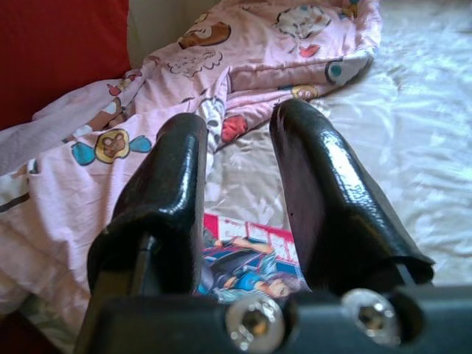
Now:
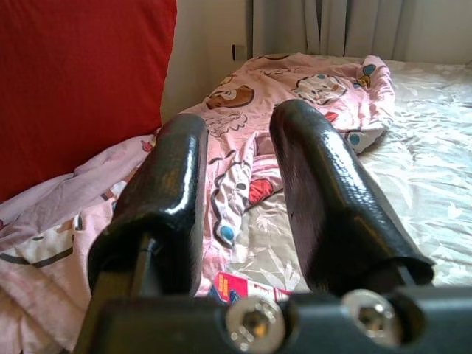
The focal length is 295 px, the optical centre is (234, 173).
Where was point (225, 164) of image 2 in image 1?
[196, 102]
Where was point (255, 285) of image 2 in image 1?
[226, 221]
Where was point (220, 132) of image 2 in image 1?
[193, 71]
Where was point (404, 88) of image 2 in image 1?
[394, 17]
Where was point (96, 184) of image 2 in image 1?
[57, 130]
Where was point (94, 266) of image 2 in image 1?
on the gripper
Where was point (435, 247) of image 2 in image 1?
[414, 174]
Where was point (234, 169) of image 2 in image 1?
[204, 106]
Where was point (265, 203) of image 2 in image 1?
[239, 140]
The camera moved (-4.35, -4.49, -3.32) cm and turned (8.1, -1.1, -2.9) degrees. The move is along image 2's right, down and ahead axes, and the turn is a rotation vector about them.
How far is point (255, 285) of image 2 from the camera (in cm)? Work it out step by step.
In image 1: (226, 221)
Lens distortion: small
Without the rotation = (226, 221) rotated by (-8.1, 1.1, 2.9) degrees = (228, 265)
Parallax in x = 228 - 255 = -27 px
Pixels from centre = 228 - 234 = -6 px
Depth = (focal length * move right - pixels from centre * move ahead) / parallax = (295 * (-4.35) - (-6) * (-3.32)) / (-27) = (-1283.25 - 19.92) / (-27) = -1303.17 / (-27) = 48.3 cm
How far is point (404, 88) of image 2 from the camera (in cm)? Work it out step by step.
In image 1: (394, 17)
Lens distortion: small
Without the rotation = (394, 17) rotated by (-8.1, 1.1, 2.9) degrees = (398, 73)
Parallax in y = 73 - 88 = -15 px
Pixels from centre = 73 - 173 = -100 px
Depth = (focal length * move down - pixels from centre * move ahead) / parallax = (295 * (-4.49) - (-100) * (-3.32)) / (-15) = (-1324.55 - 332) / (-15) = -1656.55 / (-15) = 110.4 cm
